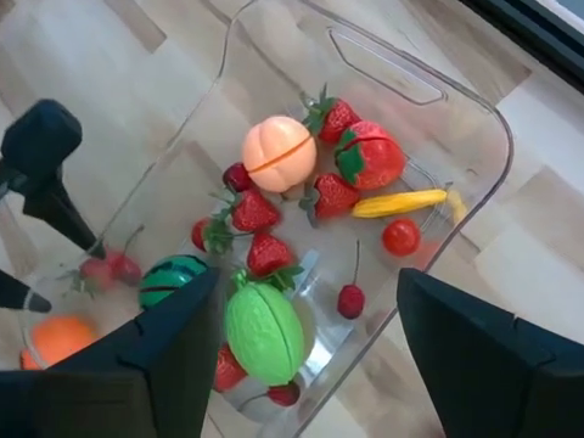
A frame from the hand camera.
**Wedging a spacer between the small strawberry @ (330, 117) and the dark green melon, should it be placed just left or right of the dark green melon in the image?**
Right.

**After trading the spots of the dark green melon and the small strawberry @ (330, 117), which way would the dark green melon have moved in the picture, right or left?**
Right.

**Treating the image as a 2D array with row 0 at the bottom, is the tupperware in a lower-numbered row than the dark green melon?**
No.

